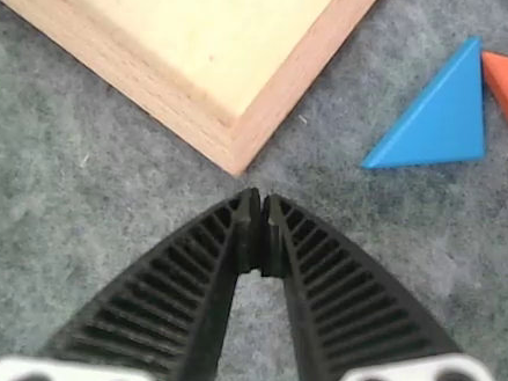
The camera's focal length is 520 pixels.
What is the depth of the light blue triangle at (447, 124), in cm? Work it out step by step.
Physical size ≈ 2.4 cm
Opposite edges: (417, 99), (483, 154)
Size in pixels = √((483 − 417)² + (154 − 99)²) = 86 px
Distance = focal length × physical size ÷ size in pixels = 520 × 2.4 ÷ 86 = 14.5 cm
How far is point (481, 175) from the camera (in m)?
0.156
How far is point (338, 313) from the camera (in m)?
0.088
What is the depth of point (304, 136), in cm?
15.3
